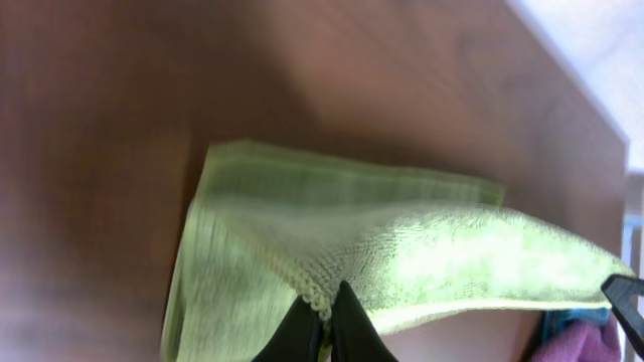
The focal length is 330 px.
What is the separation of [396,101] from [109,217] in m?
0.202

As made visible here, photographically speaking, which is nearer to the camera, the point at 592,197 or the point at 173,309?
the point at 173,309

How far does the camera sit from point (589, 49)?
484 mm

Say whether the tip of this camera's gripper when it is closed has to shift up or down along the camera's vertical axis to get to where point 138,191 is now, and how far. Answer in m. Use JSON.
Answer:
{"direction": "up", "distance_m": 0.029}

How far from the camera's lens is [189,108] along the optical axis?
0.158 meters

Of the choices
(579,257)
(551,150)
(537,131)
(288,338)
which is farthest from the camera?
(551,150)

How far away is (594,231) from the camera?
2.005 ft

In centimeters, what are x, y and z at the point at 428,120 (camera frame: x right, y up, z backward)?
(8.8, 5.2, -27.6)

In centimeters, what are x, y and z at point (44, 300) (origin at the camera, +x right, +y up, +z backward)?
(-11.0, -4.6, -12.7)

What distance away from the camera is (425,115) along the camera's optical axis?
0.274m

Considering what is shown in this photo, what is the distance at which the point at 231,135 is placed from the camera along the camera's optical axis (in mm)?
172

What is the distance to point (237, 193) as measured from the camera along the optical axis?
0.571 feet

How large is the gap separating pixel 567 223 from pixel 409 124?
421mm

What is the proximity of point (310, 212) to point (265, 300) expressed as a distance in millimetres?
57

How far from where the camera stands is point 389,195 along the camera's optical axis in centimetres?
24.9

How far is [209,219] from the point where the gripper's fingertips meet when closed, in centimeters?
8.8

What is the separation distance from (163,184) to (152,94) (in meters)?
0.042

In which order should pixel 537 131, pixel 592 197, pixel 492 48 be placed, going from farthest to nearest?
pixel 592 197 → pixel 537 131 → pixel 492 48

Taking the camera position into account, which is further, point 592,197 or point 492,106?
point 592,197

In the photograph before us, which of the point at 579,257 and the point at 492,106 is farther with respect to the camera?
the point at 492,106

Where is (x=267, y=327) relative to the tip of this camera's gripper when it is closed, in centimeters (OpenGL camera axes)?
(-3.1, -4.6, -8.3)

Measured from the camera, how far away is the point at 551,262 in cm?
23.9

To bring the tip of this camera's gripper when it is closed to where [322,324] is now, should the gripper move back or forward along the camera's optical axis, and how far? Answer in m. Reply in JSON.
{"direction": "back", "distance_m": 0.022}

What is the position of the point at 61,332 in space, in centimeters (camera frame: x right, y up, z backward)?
(-10.6, -6.1, -13.0)

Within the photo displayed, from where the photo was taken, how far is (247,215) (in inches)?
6.79

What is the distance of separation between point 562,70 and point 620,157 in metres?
0.415
